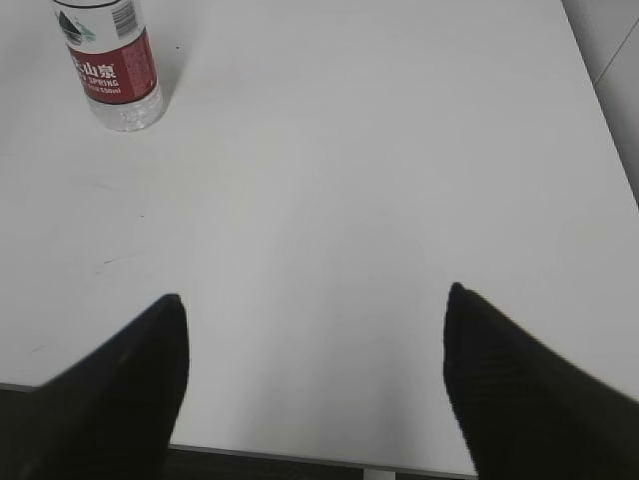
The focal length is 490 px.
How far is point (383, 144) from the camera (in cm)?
46.6
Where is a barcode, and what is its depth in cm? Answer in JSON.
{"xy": [125, 19], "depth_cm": 37.2}
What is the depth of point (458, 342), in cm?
11.1
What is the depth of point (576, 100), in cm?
52.1
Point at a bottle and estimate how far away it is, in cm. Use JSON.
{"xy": [105, 32], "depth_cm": 37.0}
